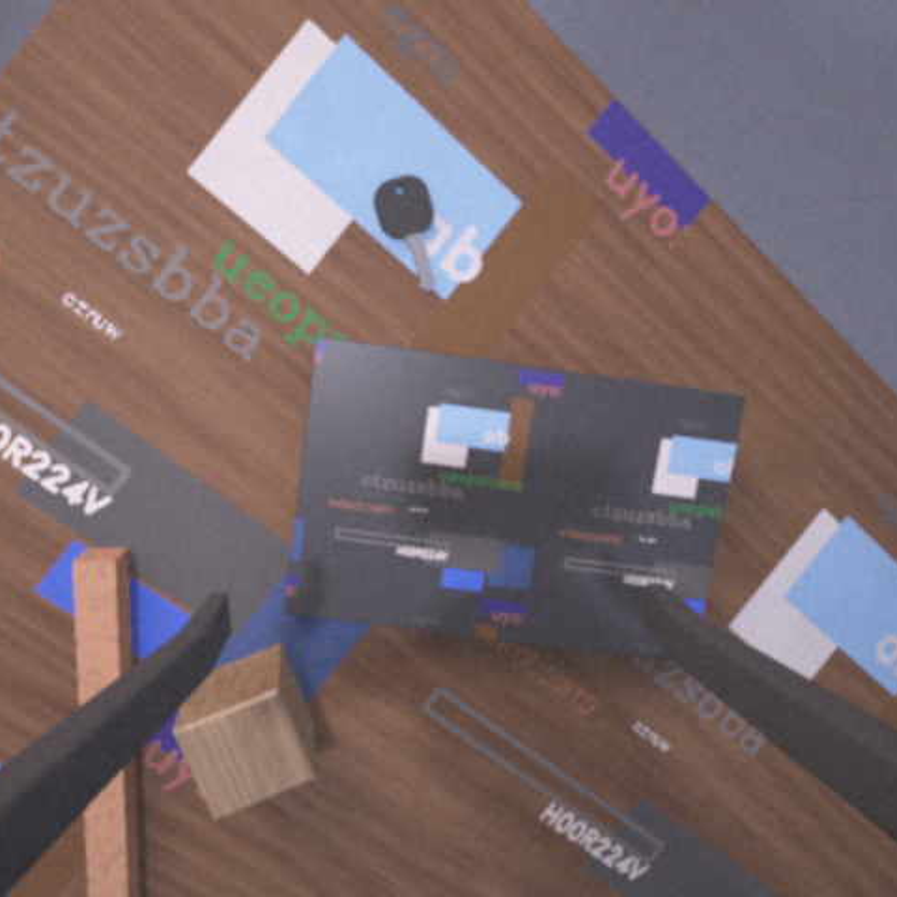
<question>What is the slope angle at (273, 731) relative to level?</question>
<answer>Approximately 0°.</answer>
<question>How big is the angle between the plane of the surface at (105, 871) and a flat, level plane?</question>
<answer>Approximately 0°.</answer>
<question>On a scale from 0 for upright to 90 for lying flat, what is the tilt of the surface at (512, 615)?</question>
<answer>Approximately 82°.</answer>
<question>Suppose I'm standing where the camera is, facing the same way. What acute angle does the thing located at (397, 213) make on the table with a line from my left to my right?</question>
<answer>Approximately 73°.</answer>
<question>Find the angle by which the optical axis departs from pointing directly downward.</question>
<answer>Approximately 16°.</answer>
